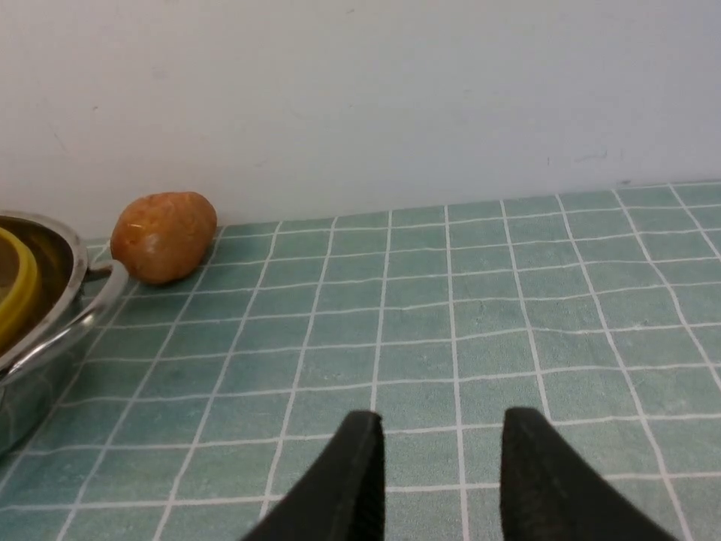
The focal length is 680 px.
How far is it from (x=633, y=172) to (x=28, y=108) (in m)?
0.502

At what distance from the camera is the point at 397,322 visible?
17.79 inches

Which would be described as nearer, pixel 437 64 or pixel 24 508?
pixel 24 508

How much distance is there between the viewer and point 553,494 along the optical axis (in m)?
0.084

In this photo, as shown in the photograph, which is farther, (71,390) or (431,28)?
(431,28)

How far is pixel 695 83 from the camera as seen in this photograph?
0.520m

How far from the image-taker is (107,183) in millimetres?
615

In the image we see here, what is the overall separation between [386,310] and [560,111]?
0.738 ft

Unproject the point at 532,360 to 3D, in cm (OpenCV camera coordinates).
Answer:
(10.2, 5.3, 39.6)

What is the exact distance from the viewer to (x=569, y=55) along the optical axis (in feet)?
1.696

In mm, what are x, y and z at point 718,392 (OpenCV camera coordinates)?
(190, 65, 349)

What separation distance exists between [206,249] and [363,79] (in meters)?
0.184

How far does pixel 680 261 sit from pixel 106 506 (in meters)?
0.388

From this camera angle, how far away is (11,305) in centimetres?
38.9

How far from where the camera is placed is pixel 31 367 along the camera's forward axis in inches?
13.87

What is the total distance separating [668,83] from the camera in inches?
20.55

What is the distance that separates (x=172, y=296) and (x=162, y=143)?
142mm

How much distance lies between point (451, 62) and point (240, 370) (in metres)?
0.283

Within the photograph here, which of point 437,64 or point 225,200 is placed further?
point 225,200

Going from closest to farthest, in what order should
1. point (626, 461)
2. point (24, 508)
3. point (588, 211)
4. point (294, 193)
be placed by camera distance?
point (626, 461)
point (24, 508)
point (588, 211)
point (294, 193)

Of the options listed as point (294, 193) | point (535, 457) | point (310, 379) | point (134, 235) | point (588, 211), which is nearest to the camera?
point (535, 457)

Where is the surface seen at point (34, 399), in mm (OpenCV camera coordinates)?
(-179, 71, 392)

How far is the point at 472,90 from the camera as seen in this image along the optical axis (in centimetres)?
53.9
